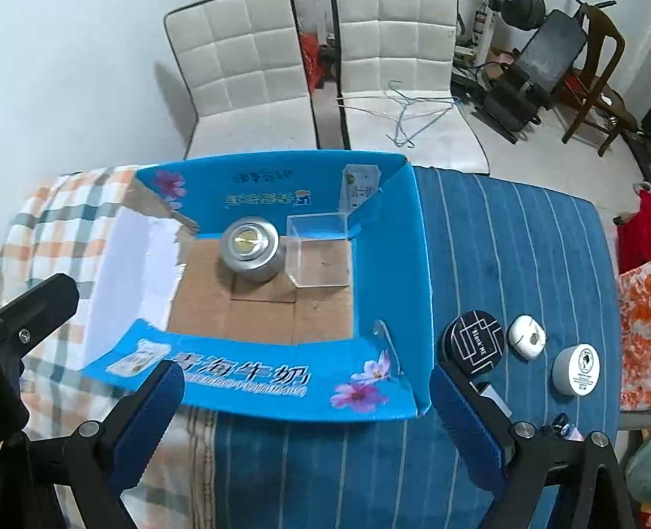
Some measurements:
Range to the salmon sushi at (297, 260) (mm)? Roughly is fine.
I don't see the salmon sushi anywhere in the frame.
Locate the striped desk with one point.
(358, 486)
